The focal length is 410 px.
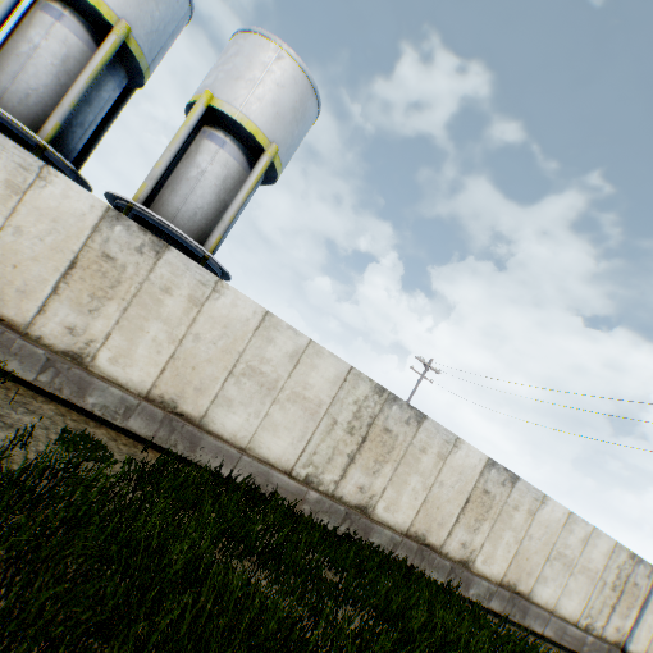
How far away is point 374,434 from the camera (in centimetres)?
999

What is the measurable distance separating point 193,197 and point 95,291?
24.6ft

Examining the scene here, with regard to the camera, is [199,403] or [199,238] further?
[199,238]

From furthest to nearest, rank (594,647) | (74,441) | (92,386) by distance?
1. (594,647)
2. (92,386)
3. (74,441)

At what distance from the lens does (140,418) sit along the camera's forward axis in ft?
26.6

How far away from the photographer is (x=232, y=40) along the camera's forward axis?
613 inches

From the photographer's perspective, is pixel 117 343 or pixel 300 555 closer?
pixel 300 555

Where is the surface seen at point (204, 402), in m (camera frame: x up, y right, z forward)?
(-1.66, -2.64, 8.58)

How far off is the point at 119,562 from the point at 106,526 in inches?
25.7

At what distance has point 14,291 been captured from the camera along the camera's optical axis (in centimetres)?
741

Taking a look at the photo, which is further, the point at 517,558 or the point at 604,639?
the point at 604,639

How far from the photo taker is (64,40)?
13.1 metres

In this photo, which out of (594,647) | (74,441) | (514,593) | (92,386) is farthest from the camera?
(594,647)

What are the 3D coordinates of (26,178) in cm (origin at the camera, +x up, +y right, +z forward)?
(267, -550, 750)

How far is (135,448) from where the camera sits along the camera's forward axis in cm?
773

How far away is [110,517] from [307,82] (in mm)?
15831

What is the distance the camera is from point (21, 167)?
7.48 meters

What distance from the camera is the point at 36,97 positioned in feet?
42.2

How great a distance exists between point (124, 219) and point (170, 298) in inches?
68.2

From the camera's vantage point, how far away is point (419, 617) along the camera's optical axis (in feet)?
20.1

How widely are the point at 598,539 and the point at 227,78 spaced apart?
19.4m

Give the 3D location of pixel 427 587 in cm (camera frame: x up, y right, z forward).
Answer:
(-611, 233, 920)

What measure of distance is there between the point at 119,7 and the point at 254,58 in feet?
14.1
